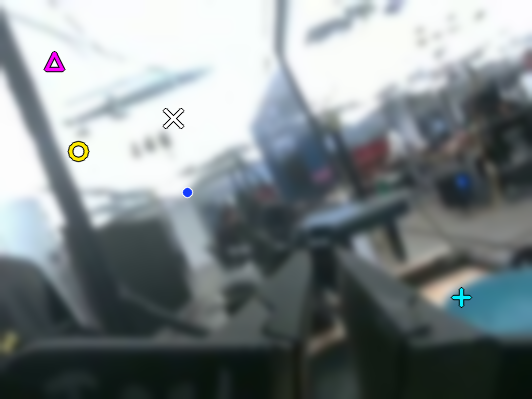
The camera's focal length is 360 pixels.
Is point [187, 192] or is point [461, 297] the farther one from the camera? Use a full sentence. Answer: Of the two, point [187, 192] and point [461, 297], the farther is point [187, 192].
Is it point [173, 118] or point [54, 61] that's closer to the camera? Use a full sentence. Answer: Comparing point [173, 118] with point [54, 61], the nearer to the camera is point [54, 61].
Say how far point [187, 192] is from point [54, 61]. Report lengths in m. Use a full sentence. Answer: The straight-line distance between point [187, 192] and point [54, 61] is 1.84m.
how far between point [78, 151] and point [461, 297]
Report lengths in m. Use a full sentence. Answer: The segment joining point [78, 151] and point [461, 297] has a length of 4.54m.
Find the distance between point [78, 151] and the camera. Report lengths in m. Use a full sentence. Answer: The camera is separated from point [78, 151] by 4.26m.
